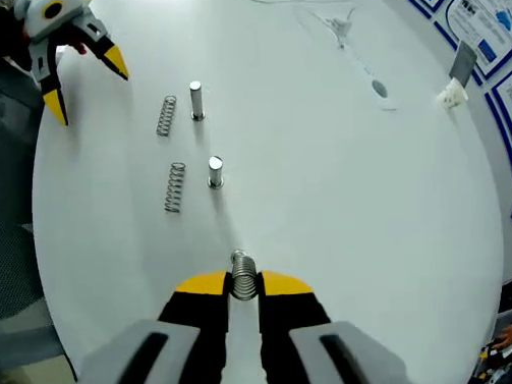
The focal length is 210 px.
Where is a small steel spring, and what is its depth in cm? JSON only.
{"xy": [176, 173], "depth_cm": 22.6}
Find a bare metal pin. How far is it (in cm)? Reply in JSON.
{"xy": [194, 87], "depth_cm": 19.7}
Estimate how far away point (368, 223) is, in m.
0.237
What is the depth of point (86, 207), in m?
0.197
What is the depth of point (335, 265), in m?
0.215
